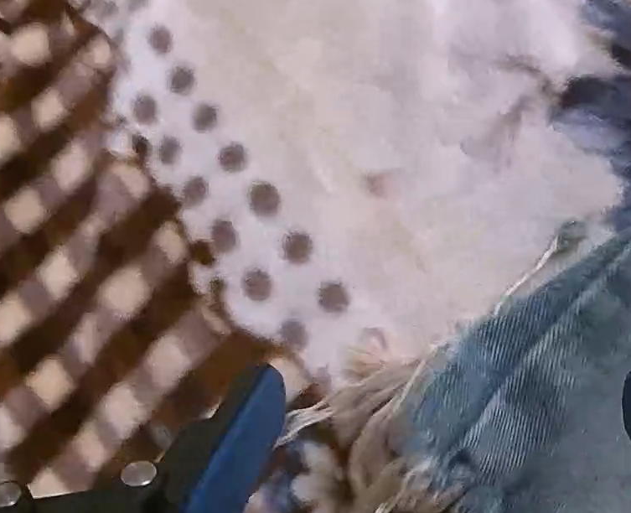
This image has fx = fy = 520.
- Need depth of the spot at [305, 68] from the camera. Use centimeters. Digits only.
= 17.6
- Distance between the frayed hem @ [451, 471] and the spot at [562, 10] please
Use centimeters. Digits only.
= 17.0
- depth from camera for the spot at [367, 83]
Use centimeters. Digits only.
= 17.3
